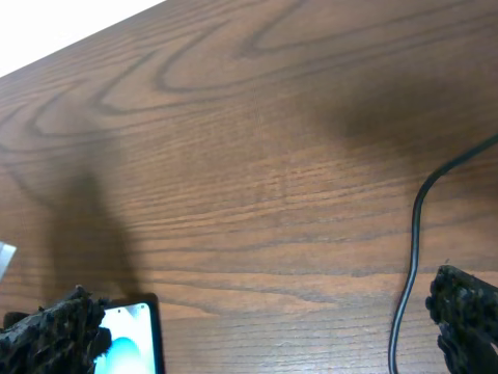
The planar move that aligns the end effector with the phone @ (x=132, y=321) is 10.9 centimeters to the left and 16.9 centimeters down.
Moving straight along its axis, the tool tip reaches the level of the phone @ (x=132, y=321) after 15.5 centimeters.
